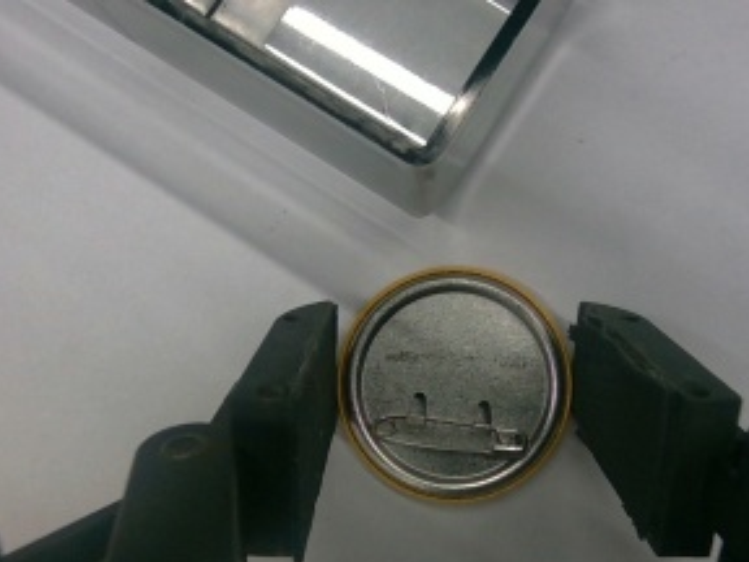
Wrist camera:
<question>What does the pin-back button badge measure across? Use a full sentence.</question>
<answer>The physical width of the pin-back button badge comes out to 3.7 cm.</answer>
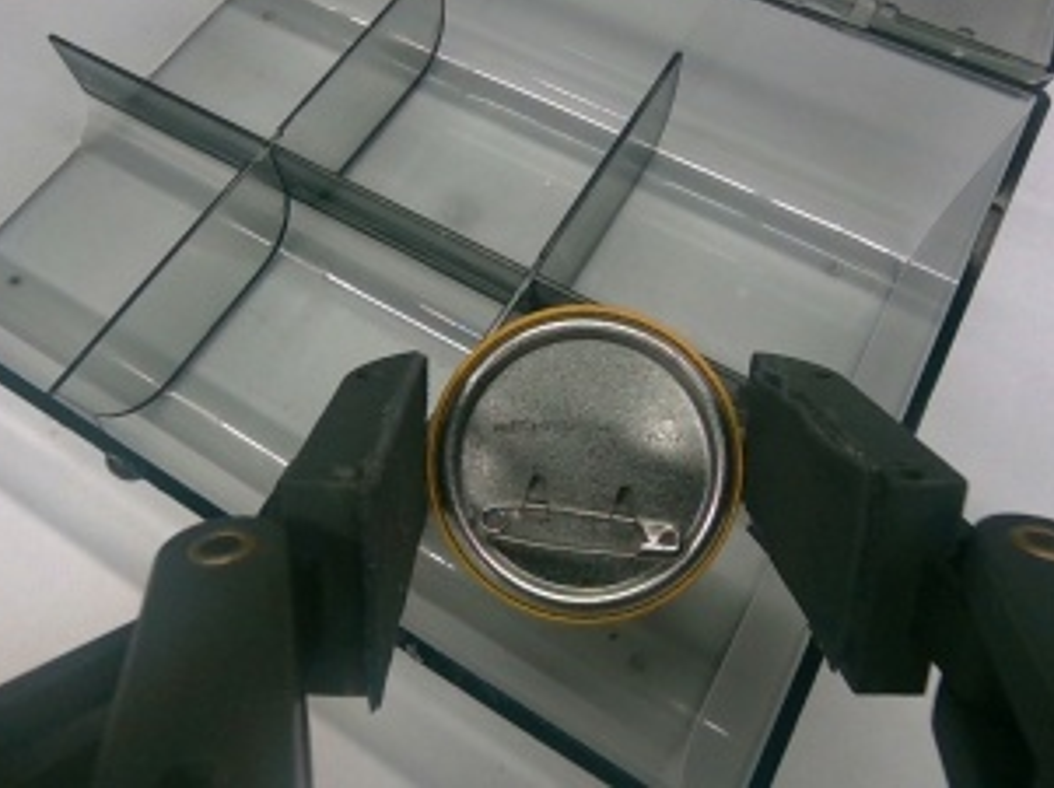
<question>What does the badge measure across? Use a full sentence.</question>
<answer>The physical width of the badge comes out to 3.7 cm.</answer>
